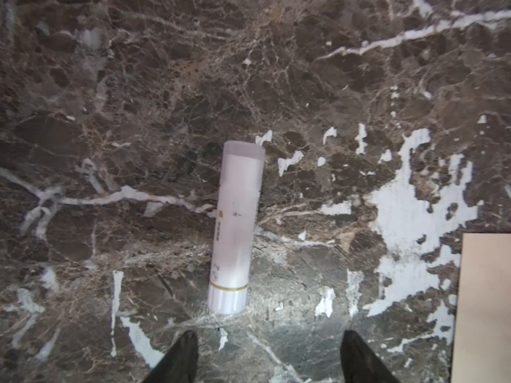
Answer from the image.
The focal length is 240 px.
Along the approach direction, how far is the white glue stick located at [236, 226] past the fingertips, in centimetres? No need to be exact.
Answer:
roughly 6 centimetres
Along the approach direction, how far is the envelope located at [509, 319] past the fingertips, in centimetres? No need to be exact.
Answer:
roughly 8 centimetres
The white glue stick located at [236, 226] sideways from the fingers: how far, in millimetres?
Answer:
18 millimetres left
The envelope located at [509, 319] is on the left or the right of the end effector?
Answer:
right
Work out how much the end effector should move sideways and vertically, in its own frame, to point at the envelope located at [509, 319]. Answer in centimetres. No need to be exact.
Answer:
22 centimetres right and 9 centimetres down
